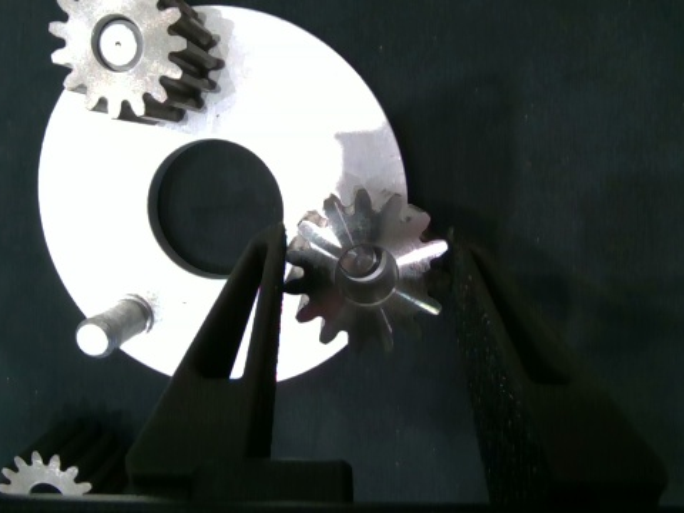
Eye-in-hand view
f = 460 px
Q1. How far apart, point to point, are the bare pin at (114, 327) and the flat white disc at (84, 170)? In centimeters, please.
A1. Straight line: 5.6 centimeters.

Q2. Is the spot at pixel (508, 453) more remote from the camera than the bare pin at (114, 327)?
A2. no

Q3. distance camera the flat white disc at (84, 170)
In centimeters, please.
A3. About 15.8 centimeters from the camera.

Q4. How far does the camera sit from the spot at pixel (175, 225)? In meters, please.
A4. The camera is 0.169 meters from the spot at pixel (175, 225).

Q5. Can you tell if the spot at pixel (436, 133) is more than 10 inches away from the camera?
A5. no

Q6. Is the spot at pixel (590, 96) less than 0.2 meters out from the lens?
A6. yes

